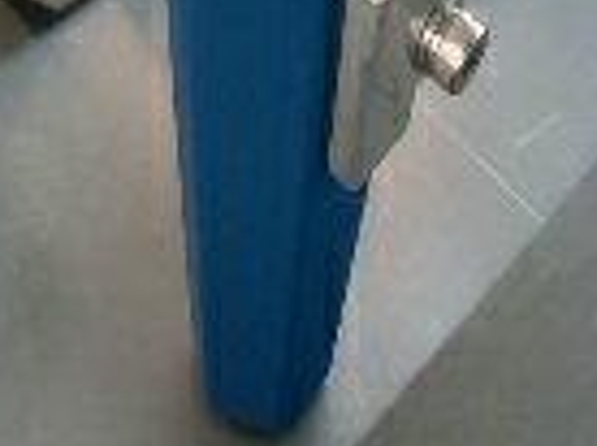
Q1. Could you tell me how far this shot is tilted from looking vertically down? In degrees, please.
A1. 33

